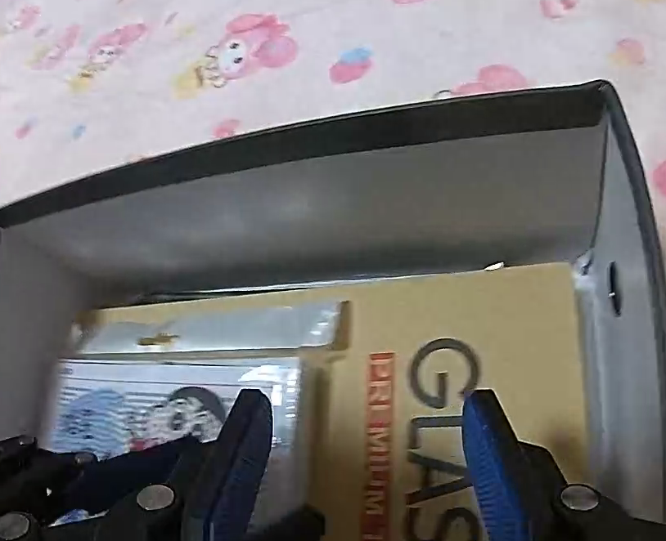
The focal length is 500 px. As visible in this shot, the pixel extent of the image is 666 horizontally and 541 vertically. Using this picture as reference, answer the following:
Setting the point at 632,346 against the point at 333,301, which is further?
the point at 333,301

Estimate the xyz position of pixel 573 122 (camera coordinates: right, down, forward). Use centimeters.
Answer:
(7.0, -4.4, 13.2)

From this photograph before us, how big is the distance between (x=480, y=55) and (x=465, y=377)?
0.190 m

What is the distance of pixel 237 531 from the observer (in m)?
0.086

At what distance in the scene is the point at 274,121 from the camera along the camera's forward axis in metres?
0.307

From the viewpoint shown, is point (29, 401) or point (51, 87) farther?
point (51, 87)

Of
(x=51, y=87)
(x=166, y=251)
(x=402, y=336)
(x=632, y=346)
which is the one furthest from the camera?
(x=51, y=87)

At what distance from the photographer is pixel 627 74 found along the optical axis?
0.724 ft

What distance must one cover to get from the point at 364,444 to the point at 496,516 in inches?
4.00

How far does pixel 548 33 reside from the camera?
0.827 ft

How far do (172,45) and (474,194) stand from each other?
34.3cm

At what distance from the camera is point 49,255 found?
0.839 ft

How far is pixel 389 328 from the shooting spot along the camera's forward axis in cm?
20.2

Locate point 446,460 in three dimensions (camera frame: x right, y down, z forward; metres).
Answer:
(0.040, 0.069, 0.171)

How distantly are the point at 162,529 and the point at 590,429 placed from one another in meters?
0.147

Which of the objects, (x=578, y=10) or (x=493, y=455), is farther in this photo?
(x=578, y=10)

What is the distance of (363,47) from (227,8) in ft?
0.522

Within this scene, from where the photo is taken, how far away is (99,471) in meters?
0.143

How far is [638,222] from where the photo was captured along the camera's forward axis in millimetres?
112

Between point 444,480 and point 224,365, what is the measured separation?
0.099 metres

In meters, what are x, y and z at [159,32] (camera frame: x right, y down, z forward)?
(-0.165, -0.222, 0.417)

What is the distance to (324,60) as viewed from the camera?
0.315 m

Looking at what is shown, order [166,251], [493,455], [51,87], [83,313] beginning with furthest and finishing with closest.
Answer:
[51,87], [83,313], [166,251], [493,455]
